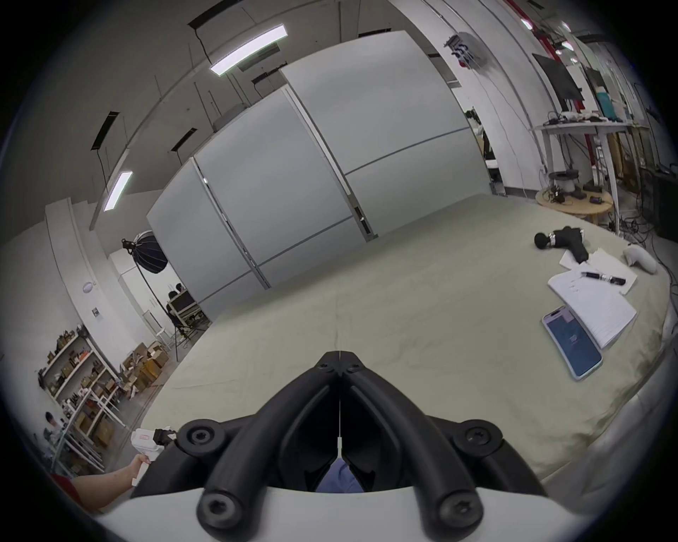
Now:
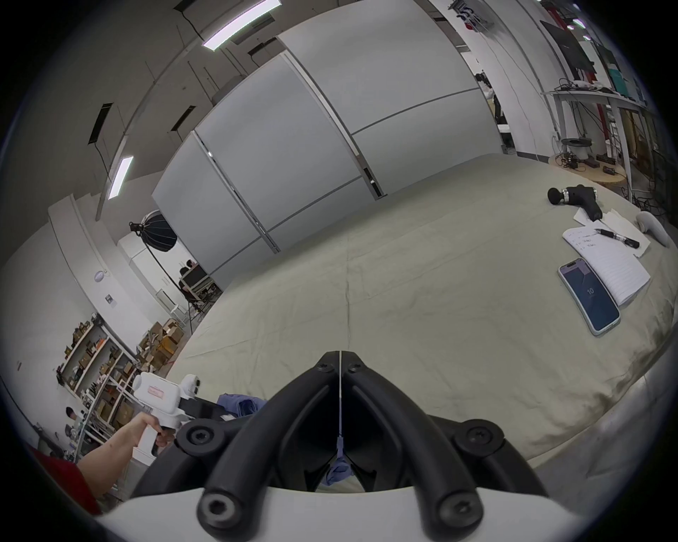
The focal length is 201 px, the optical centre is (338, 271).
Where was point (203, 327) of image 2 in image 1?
[191, 358]
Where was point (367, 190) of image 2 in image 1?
[358, 229]
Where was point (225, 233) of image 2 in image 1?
[216, 263]
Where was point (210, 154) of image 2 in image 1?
[205, 180]
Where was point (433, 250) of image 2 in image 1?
[420, 301]
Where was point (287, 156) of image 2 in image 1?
[282, 192]
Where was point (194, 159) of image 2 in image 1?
[191, 186]
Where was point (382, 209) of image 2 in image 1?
[372, 254]
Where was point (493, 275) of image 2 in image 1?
[477, 328]
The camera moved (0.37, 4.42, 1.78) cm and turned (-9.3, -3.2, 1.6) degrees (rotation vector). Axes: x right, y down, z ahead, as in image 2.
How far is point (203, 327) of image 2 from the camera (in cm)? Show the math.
Same point in image 1: (191, 358)
Lens distortion: too large to triangulate
Estimated depth: about 96.2 cm
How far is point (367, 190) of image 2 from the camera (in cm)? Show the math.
Same point in image 1: (358, 229)
Lens distortion: small
Corrected for the turn = (358, 229) rotated by (9.3, 3.2, -1.6) degrees = (369, 192)
Disparity in x = 369 - 367 = 2 px, too small to triangulate
Estimated depth: about 142.9 cm
